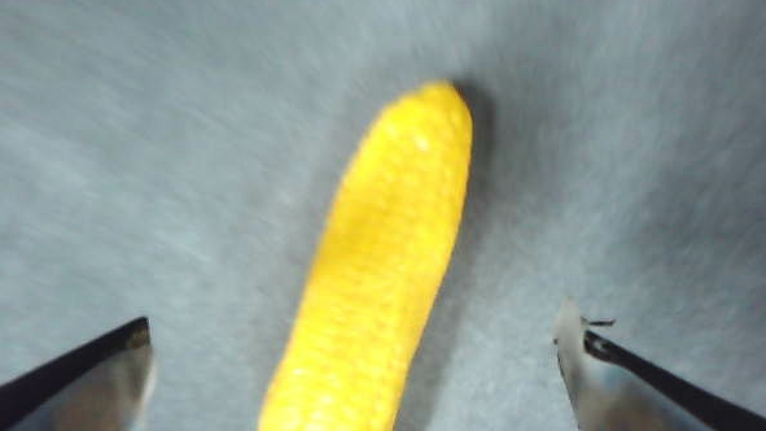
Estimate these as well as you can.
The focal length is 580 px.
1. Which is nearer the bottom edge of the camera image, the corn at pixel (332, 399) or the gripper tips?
the corn at pixel (332, 399)
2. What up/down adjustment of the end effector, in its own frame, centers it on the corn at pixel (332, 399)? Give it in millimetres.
down by 32
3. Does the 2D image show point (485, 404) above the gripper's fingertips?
no
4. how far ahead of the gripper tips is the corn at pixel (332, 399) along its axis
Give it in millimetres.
18
